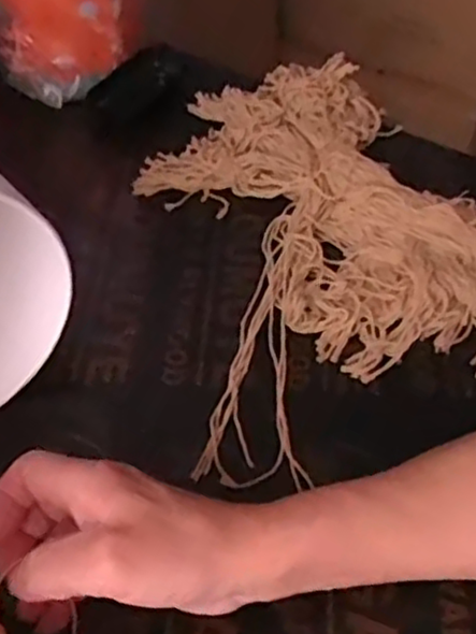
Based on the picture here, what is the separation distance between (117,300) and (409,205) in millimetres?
229

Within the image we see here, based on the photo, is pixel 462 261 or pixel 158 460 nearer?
pixel 158 460

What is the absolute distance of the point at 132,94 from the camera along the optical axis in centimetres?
70.2

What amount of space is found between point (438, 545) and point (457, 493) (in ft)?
0.087

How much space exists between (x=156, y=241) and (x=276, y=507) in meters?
0.288

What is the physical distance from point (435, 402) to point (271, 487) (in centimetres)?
12.5

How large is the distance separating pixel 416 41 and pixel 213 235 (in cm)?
91.6

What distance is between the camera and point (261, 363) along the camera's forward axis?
1.550 ft

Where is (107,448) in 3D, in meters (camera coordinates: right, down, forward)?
(-0.078, 0.081, 0.440)

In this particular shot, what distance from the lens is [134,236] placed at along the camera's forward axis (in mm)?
561

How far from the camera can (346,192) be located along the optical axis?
558 mm

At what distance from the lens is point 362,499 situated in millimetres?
326

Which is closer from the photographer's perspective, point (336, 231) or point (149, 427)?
point (149, 427)

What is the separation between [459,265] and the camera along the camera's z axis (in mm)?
509

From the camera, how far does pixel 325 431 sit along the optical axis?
43.9 centimetres

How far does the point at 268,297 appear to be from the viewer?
0.518m

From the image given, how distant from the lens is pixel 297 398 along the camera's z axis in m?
0.456

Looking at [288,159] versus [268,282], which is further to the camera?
[288,159]

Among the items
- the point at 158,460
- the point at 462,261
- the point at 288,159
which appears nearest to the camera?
the point at 158,460

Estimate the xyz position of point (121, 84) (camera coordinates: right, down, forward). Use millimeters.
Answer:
(-108, -218, 701)

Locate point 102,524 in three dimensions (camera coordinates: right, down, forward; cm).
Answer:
(-5.7, 9.0, 30.9)

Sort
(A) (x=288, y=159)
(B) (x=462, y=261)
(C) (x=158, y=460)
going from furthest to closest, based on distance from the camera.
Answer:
(A) (x=288, y=159) > (B) (x=462, y=261) > (C) (x=158, y=460)

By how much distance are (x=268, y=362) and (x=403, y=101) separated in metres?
1.185
